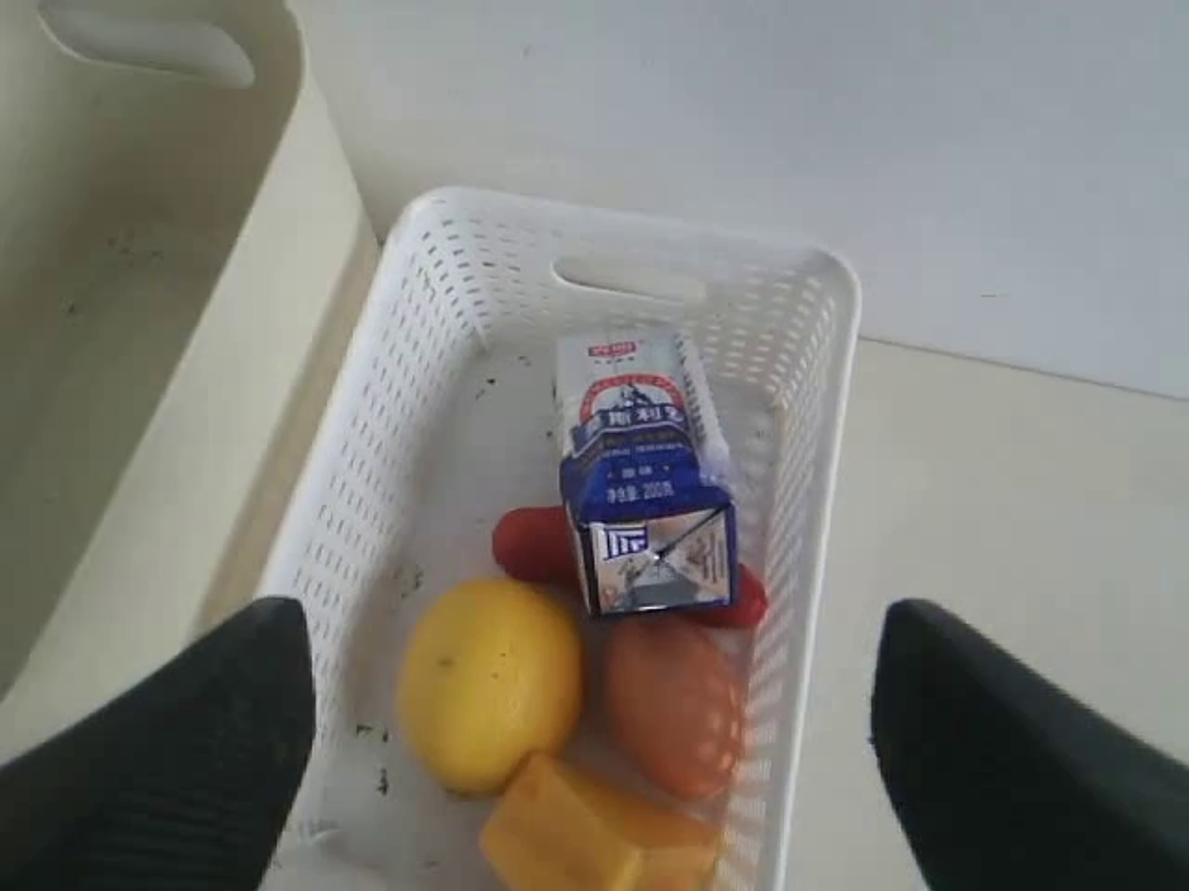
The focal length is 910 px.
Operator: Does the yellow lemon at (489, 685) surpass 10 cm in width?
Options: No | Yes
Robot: No
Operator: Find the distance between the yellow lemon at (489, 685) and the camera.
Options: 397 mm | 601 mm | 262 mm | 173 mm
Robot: 262 mm
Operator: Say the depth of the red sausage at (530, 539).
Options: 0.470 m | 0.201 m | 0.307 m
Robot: 0.307 m
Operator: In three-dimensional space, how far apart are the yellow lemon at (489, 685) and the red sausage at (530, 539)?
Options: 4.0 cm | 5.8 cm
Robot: 5.8 cm
